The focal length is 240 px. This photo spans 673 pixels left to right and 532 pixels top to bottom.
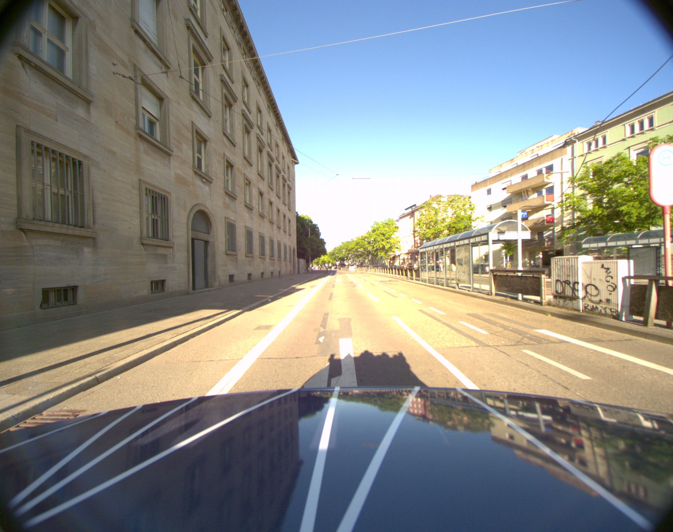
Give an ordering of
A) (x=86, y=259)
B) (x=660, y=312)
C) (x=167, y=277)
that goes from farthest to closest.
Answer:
1. (x=167, y=277)
2. (x=86, y=259)
3. (x=660, y=312)

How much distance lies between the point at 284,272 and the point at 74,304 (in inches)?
989

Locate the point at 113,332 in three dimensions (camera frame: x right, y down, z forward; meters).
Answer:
(-5.50, 1.56, 5.81)

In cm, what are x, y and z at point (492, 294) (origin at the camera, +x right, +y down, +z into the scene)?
(720, 119, 1097)

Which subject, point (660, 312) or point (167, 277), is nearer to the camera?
point (660, 312)

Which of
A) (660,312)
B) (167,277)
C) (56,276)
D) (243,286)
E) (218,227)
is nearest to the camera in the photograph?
(660,312)

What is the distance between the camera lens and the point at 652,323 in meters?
4.63

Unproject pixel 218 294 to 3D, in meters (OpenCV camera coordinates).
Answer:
(-6.45, 1.42, 12.74)

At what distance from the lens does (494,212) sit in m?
38.6

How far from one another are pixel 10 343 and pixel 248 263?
14.6m

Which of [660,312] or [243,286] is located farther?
[243,286]

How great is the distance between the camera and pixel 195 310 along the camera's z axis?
342 inches

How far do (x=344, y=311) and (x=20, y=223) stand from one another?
8.68 m

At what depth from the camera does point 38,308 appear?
19.4 feet

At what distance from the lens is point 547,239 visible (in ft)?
97.9

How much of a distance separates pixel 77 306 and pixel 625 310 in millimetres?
13796

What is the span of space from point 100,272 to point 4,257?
2126 millimetres

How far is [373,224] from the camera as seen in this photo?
222 ft

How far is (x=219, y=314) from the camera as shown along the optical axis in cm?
809

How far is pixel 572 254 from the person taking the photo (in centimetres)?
2835

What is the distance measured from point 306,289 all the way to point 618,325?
14.3 m

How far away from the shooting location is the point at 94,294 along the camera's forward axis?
7189 mm

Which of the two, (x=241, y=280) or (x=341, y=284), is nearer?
(x=241, y=280)
